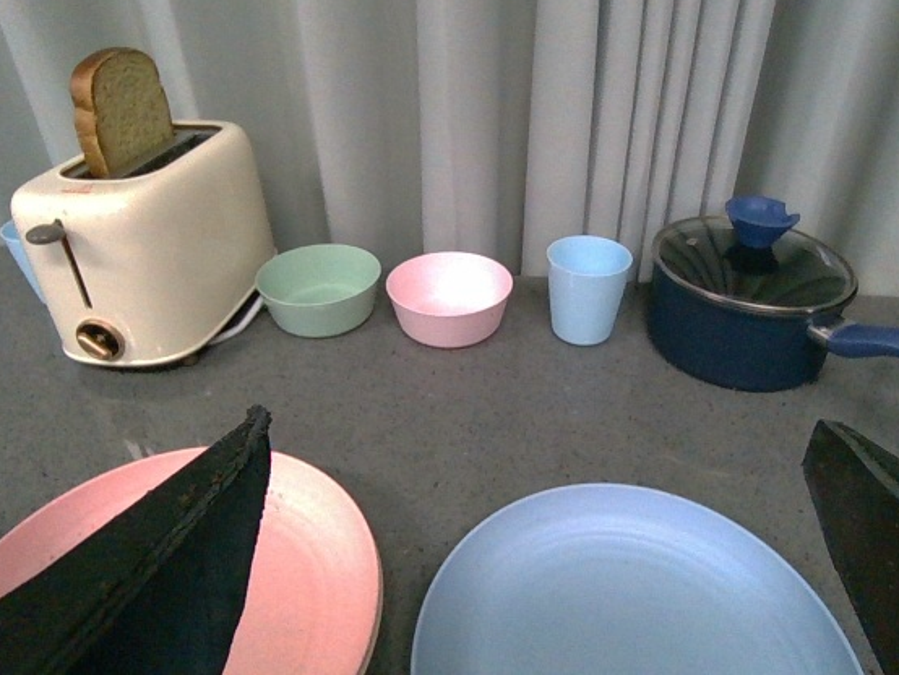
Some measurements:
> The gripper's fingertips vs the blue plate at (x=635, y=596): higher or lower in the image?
higher
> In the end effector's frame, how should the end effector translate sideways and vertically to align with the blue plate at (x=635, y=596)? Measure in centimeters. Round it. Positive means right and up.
(8, -27)
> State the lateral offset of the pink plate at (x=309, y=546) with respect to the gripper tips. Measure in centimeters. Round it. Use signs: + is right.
-11
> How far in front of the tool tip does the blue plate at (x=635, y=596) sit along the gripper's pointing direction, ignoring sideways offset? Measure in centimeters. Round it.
16
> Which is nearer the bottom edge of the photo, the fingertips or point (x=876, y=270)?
the fingertips
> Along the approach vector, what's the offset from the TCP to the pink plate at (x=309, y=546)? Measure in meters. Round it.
0.19
